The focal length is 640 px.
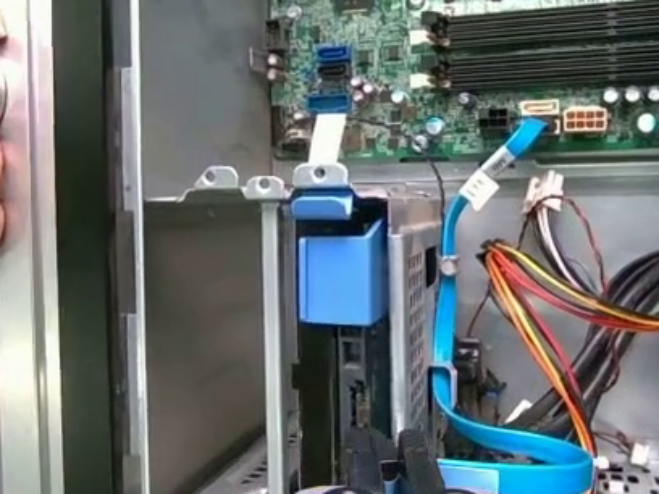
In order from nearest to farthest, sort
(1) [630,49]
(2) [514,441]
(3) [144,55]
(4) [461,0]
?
1. (2) [514,441]
2. (3) [144,55]
3. (1) [630,49]
4. (4) [461,0]

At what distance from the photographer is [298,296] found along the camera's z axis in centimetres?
19.7

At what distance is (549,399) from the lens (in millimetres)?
252

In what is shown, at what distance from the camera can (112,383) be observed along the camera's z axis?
0.20 metres

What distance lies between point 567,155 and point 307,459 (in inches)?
7.48

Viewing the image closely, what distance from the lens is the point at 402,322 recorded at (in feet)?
0.64

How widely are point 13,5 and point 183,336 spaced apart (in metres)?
0.28

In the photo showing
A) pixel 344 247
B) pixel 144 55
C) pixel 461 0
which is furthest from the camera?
pixel 461 0

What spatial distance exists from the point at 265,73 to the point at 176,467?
0.650ft

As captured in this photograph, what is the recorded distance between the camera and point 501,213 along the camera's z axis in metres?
0.32

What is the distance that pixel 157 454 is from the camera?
0.793ft

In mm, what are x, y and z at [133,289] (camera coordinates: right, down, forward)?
(-61, 13, 201)

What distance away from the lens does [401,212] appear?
210 millimetres

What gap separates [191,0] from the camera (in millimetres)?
274

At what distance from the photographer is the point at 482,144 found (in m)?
0.31

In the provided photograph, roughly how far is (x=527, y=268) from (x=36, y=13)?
35.1 centimetres

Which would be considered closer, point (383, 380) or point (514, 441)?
point (383, 380)

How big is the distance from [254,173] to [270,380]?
0.510ft

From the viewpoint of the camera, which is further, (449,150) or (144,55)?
(449,150)

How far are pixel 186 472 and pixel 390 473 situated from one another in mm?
141

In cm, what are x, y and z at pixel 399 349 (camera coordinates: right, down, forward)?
(2.2, 3.1, 19.6)

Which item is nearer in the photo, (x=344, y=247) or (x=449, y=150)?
(x=344, y=247)

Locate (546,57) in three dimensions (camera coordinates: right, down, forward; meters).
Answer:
(0.102, -0.089, 0.292)
